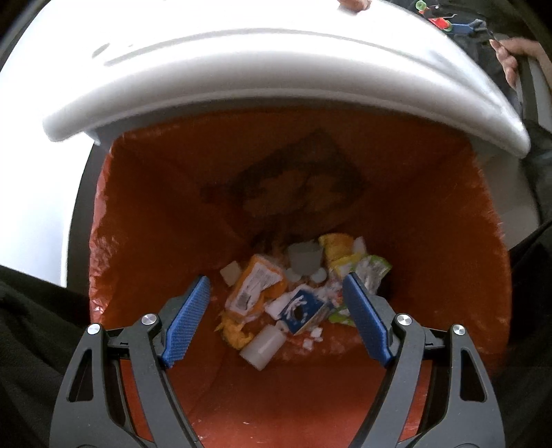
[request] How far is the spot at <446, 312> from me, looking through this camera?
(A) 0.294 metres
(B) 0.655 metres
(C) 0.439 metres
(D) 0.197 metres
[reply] D
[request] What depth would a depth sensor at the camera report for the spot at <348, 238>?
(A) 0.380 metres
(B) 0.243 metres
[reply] A
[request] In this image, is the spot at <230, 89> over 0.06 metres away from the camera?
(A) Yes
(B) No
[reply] A
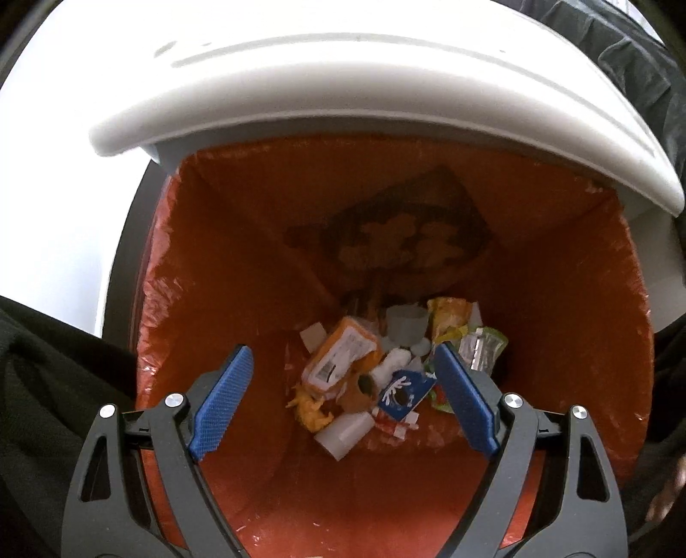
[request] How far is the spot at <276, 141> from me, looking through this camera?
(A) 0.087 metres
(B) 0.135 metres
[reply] B
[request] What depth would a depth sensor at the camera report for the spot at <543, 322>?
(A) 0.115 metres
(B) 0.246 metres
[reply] B
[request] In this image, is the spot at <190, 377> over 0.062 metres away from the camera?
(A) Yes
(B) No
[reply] A
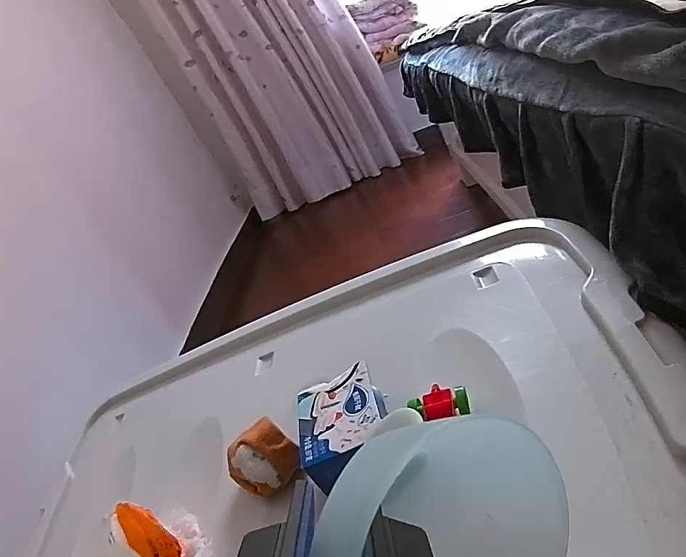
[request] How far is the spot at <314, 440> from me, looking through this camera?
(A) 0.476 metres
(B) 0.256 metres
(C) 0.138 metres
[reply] B
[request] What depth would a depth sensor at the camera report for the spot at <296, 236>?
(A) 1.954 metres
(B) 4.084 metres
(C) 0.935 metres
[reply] A
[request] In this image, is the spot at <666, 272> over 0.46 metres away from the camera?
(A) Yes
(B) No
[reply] B
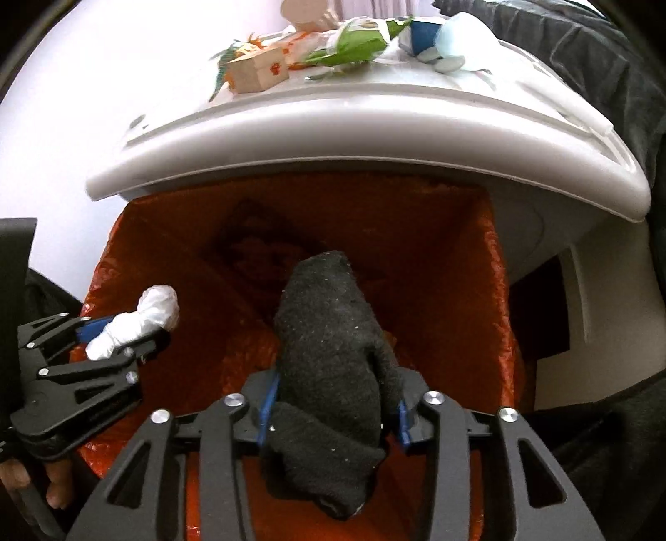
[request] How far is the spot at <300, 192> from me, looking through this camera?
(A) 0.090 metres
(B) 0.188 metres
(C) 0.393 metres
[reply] B
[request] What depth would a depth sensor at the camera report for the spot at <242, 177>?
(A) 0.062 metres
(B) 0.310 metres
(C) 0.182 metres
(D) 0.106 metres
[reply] C
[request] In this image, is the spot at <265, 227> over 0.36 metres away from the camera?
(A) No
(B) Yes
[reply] A
